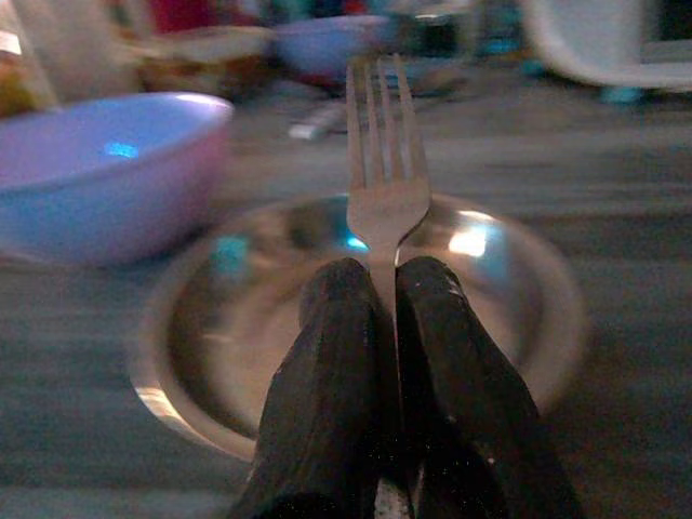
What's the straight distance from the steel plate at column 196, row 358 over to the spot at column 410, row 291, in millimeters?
Around 114 mm, point to point.
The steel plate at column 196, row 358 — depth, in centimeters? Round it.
Looks like 17 cm.
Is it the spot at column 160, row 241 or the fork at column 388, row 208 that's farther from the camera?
That would be the spot at column 160, row 241.
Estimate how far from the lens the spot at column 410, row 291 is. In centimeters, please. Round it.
8 cm, roughly.
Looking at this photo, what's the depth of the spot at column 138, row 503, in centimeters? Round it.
Estimated at 13 cm.
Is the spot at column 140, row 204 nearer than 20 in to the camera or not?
Yes
